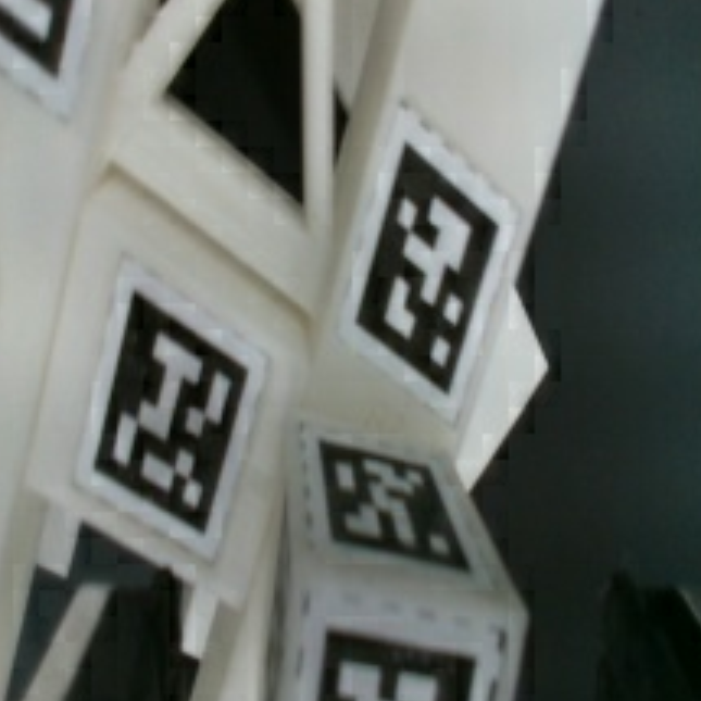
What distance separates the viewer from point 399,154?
9.4cm

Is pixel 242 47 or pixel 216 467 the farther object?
pixel 242 47

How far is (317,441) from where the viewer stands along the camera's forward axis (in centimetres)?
9.1

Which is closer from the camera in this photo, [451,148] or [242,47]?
[451,148]

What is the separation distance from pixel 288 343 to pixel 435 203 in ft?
0.10

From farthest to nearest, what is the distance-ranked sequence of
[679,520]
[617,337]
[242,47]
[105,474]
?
[679,520] > [617,337] > [242,47] > [105,474]

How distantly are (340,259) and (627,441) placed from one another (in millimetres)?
177

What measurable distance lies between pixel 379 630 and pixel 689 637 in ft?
0.14

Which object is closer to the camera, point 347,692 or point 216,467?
point 347,692

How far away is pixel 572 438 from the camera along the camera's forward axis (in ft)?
0.71

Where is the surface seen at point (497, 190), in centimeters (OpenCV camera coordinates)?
(2.8, -1.7, 9.8)

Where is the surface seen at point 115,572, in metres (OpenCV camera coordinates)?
(-0.091, 0.048, 0.202)

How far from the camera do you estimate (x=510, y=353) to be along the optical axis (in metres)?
0.18

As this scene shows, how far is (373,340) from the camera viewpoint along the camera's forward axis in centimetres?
9.8

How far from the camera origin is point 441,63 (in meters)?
0.09

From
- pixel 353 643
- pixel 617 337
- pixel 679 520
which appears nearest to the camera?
pixel 353 643

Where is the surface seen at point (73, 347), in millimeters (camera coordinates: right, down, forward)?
(-48, 0, 90)

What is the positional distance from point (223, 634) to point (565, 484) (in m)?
0.16

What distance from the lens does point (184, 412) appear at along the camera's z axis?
0.311ft

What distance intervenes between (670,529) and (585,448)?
5.2 centimetres

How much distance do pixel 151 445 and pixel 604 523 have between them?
0.656 ft

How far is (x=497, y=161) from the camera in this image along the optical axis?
0.318 feet

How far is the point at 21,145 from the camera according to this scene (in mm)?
83
